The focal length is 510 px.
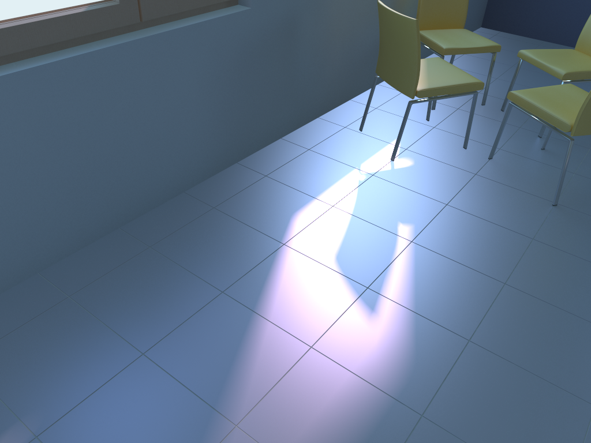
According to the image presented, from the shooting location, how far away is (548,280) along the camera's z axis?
194 centimetres

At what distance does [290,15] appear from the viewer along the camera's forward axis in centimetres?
243

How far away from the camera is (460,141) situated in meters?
2.85

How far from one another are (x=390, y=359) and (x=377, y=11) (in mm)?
2249

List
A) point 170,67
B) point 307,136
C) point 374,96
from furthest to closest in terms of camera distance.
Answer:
point 374,96 > point 307,136 > point 170,67

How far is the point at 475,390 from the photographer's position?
153cm

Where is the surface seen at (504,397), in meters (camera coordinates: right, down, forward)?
(0.62, 0.52, 1.52)

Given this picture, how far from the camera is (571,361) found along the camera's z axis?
164 cm

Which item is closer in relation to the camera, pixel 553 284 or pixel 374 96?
pixel 553 284

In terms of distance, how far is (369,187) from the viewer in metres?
2.42

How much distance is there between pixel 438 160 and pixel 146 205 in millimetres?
1482

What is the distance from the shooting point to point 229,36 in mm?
2161

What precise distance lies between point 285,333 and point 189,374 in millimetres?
334

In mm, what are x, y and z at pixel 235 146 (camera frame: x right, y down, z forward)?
(-293, -363, 2484)

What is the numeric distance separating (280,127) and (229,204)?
26.6 inches

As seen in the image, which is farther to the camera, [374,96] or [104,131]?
[374,96]

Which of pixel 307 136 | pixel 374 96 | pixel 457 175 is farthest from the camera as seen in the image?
pixel 374 96

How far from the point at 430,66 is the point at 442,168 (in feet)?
1.84

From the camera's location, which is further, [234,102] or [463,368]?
[234,102]

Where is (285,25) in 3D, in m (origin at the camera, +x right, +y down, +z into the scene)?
(-0.05, -0.93, 2.43)

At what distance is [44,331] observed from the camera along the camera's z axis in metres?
1.64

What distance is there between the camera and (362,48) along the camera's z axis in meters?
3.10

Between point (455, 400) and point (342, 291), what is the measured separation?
21.0 inches
